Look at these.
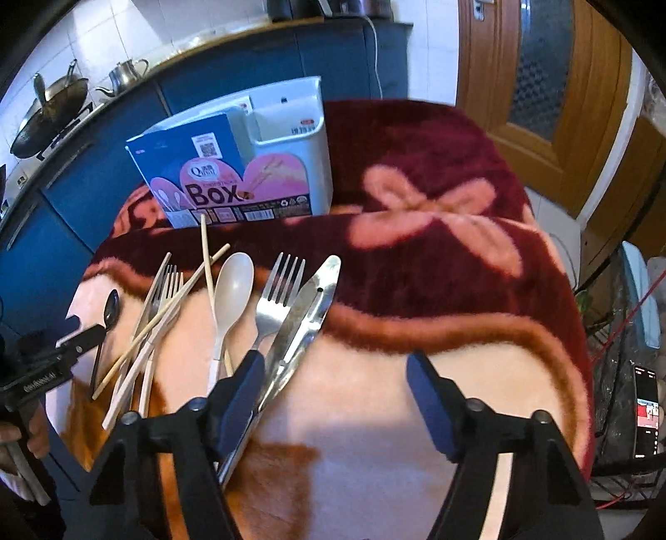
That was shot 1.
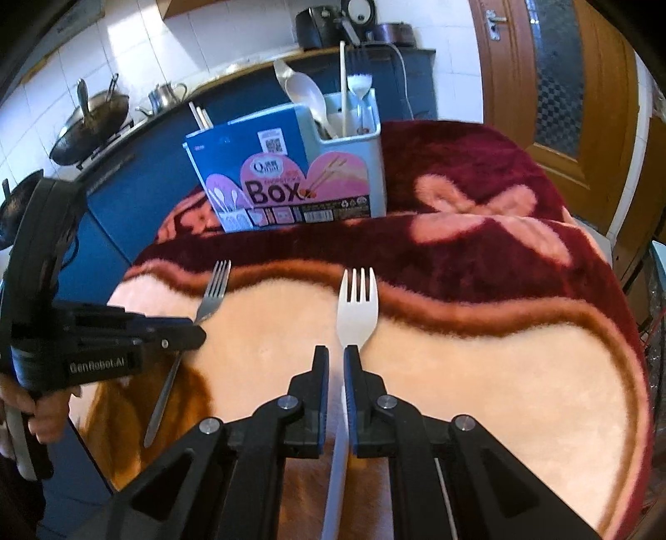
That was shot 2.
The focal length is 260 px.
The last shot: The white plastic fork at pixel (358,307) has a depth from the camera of 15cm.
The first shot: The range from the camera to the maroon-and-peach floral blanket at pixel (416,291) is 16cm.
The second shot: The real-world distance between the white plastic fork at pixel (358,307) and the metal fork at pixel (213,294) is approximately 13cm.
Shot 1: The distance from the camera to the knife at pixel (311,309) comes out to 16cm.
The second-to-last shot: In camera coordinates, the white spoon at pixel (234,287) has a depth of 17cm.
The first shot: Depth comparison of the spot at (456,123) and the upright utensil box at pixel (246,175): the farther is the spot at (456,123).
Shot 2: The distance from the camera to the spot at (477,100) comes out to 91cm.
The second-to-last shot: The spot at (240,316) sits 16cm from the camera.
